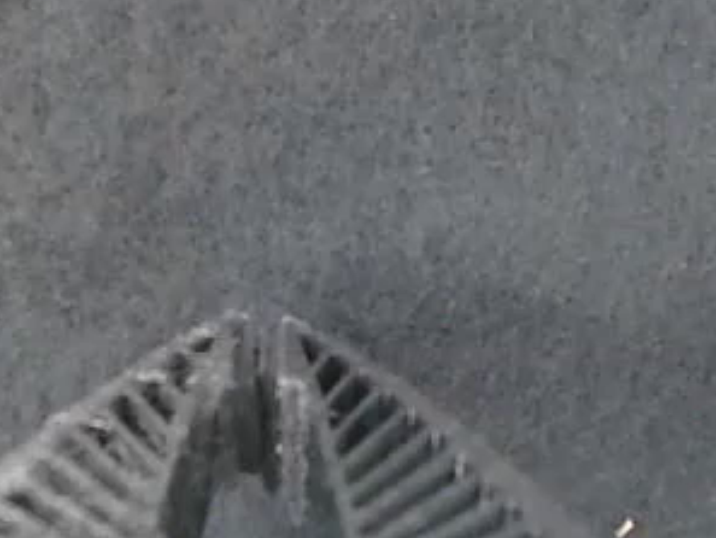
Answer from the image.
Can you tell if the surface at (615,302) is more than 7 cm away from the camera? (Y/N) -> Y
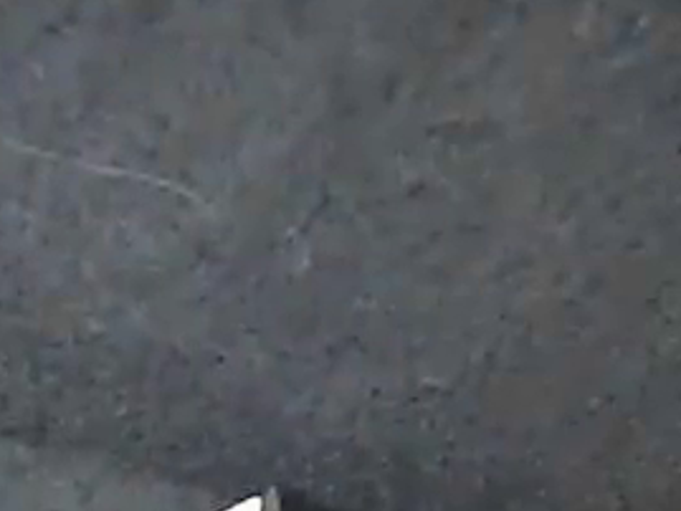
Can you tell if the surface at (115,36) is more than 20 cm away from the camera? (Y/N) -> N
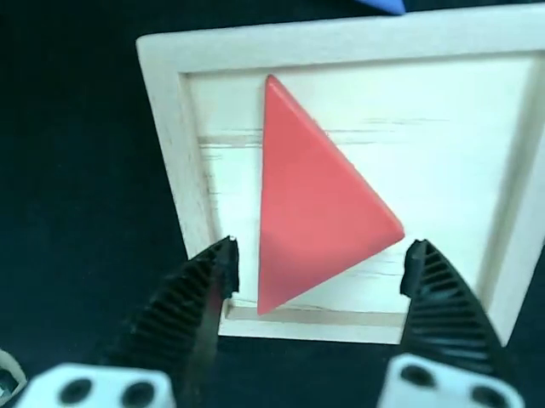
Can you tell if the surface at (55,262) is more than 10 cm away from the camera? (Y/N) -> Y
